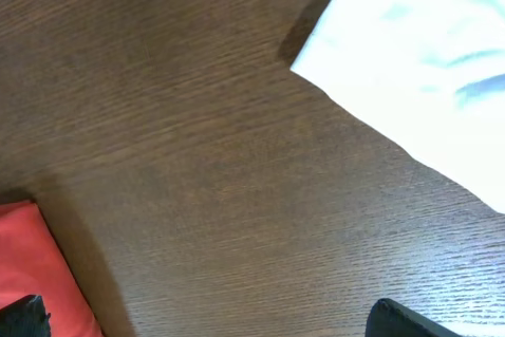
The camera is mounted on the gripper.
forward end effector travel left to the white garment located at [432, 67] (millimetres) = 111
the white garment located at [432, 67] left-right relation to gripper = right
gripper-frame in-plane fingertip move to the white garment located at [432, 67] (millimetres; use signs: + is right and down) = [113, -56]
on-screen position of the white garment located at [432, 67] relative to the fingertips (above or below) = above
